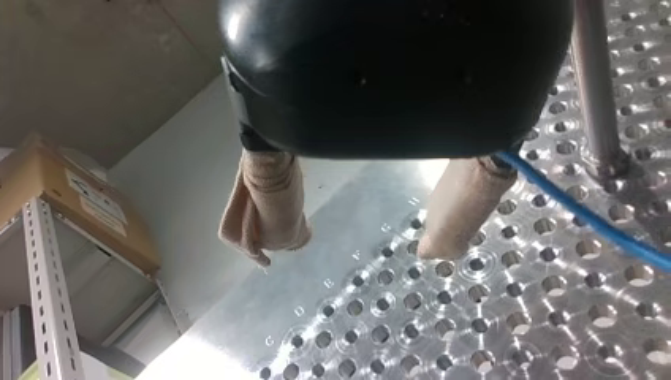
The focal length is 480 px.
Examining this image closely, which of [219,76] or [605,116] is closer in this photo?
[605,116]

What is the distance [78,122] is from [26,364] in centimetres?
146.5

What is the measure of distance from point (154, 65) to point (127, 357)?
55.39 inches

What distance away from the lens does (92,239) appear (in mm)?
1280

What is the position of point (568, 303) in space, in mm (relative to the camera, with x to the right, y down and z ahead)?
(84, 36, 177)

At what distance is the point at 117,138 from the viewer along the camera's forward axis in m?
2.108

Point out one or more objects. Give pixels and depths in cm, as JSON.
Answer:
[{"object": "metal post", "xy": [597, 87], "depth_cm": 17.3}]

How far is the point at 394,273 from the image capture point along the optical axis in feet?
0.730

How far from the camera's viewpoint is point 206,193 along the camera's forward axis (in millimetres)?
1648

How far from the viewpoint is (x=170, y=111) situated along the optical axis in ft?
7.187

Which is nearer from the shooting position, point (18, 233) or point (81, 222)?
point (18, 233)

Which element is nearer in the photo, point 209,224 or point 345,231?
point 345,231

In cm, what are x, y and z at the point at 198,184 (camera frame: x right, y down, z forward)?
(-50.6, -7.3, 170.9)

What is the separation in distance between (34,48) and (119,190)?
60.6 cm

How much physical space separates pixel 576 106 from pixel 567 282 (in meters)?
0.097

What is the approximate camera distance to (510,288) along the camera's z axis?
0.191 m

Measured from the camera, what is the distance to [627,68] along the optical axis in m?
0.234

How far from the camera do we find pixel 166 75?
83.60 inches
